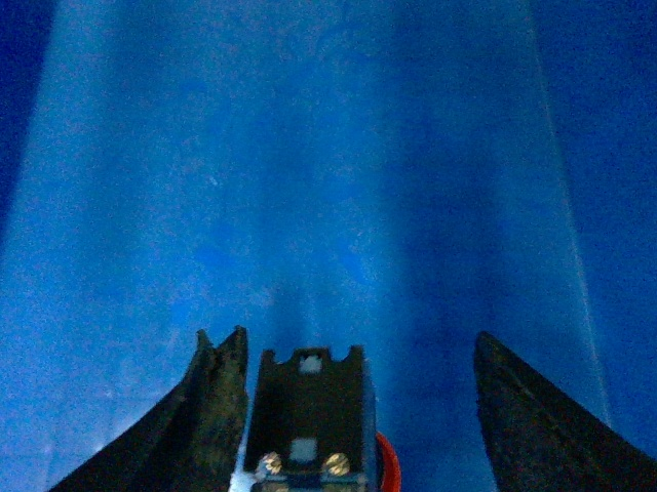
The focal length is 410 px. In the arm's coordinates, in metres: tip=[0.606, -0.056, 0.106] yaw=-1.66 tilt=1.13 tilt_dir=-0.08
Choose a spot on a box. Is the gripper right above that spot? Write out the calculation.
Box: pixel (308, 153)
Spot straight below the gripper: (357, 358)
Offset right in the picture ≈ -0.022 m
Offset up in the picture ≈ 0.153 m
Picture right, in the arm's axes = (cos(yaw), sin(yaw)) = (cos(-1.66), sin(-1.66)) = (-0.089, -0.996)
Picture up, in the arm's axes = (-sin(yaw), cos(yaw)) = (0.996, -0.089)
Move = offset right × picture right + offset up × picture up = -0.022 × (-0.089, -0.996) + 0.153 × (0.996, -0.089) = (0.154, 0.008) m
Target = tip + move = (0.606, -0.056) + (0.154, 0.008) = (0.760, -0.048) m
Distance to move = √(0.154² + 0.008²) = 0.154 m
Lined up (within 0.02 m)? 0.154 ≥ 0.02, so no
